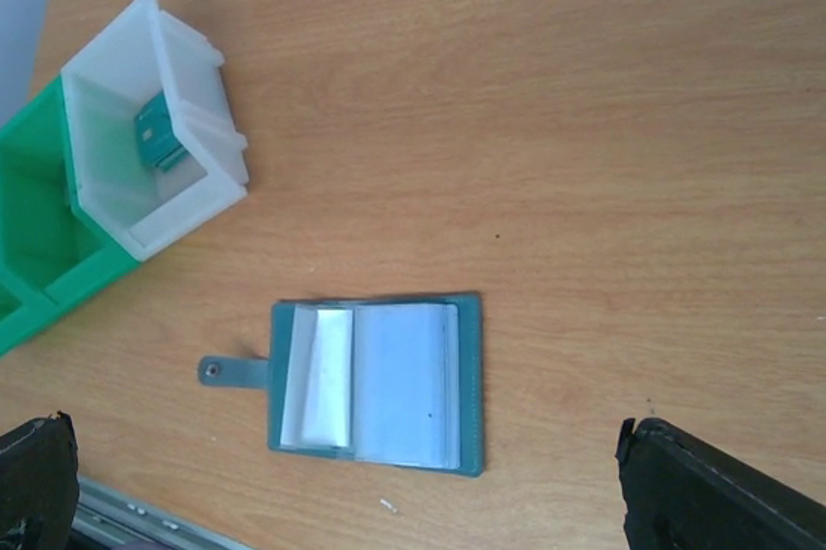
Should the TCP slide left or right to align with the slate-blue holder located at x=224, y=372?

left

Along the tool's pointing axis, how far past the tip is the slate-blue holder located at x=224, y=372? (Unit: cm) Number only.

26.4

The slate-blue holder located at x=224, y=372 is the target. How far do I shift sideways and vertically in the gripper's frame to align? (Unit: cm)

8.7 to the left; 19.4 down

